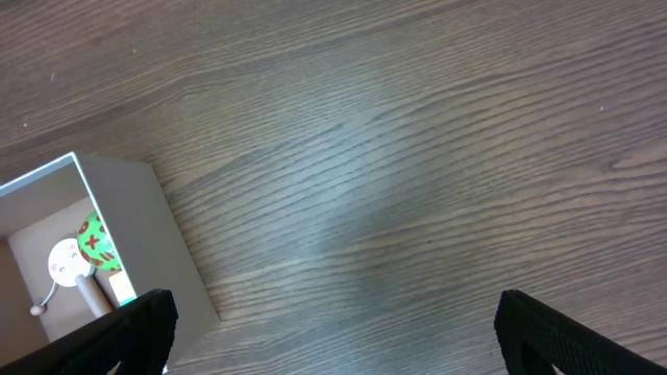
On which side, left or right, of the fingers is the green ball?
=> Left.
How far off is the green ball from whoever took this picture?
=> Approximately 297 millimeters.
